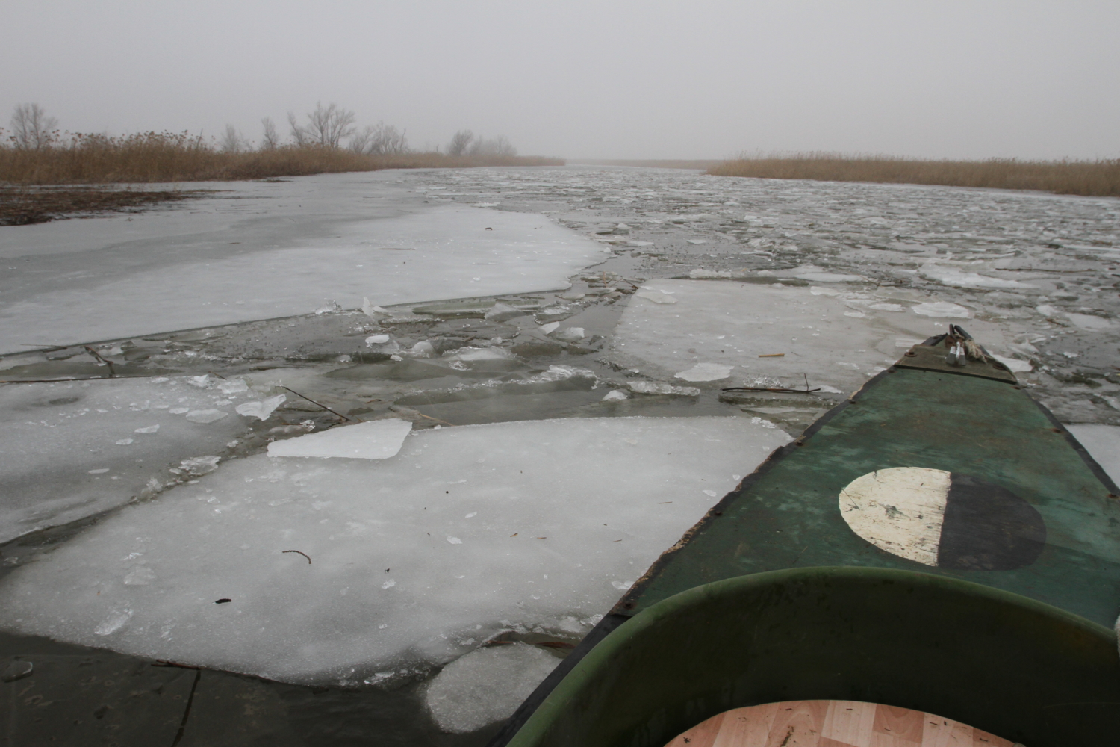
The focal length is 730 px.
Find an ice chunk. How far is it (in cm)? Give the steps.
Position in the image: (770, 334)
Edges: (615, 331), (1001, 341)
Apparent size = √((1001 - 615)² + (341 - 331)²) = 386 px
Actual size ≈ 260.0 cm
Distance = focal length · actual size / apparent size = 730 · 260.0 / 386 = 491.7 cm
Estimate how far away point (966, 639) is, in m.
1.69
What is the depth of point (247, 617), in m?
2.29
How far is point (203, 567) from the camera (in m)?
2.47
